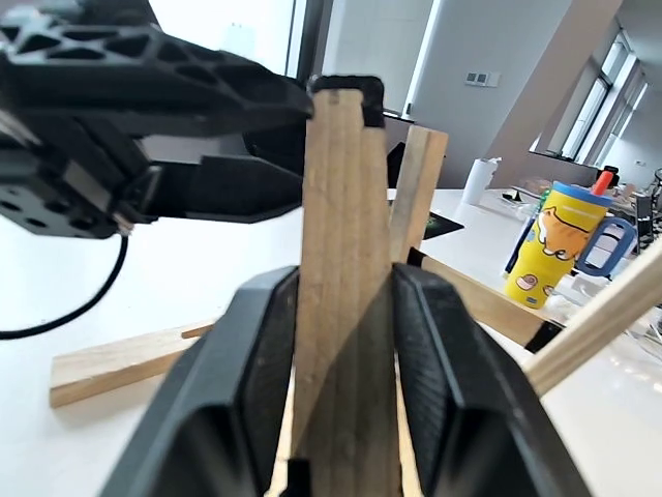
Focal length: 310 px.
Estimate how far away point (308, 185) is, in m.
0.106
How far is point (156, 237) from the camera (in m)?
0.474
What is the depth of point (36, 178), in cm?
10.9
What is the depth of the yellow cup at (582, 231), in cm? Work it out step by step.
Actual size ≈ 17.8 cm
Endpoints: (549, 295), (601, 196)
Size in the image = √((601 − 549)² + (295 − 196)²) = 112 px
Depth = focal length × actual size / size in the image = 310 × 17.8 / 112 = 49.3 cm
